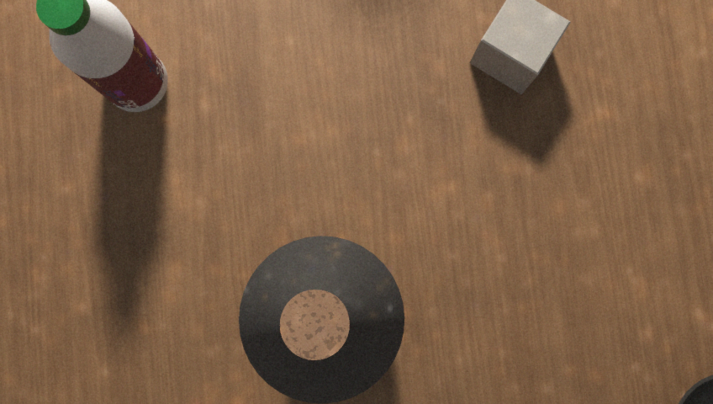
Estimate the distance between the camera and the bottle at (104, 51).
Estimated at 53.0 cm.
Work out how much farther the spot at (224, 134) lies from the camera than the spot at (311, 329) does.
Looks like 32.6 cm.
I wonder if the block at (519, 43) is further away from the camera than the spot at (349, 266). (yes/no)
Yes
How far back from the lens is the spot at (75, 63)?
Maybe 53.3 cm.
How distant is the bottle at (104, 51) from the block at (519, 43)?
It comes to 30.9 cm.
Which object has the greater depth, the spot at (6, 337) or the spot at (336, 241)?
The spot at (6, 337), I'd say.
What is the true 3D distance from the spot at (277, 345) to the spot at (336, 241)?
My estimate is 6.8 cm.
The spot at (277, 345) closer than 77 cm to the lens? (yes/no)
Yes
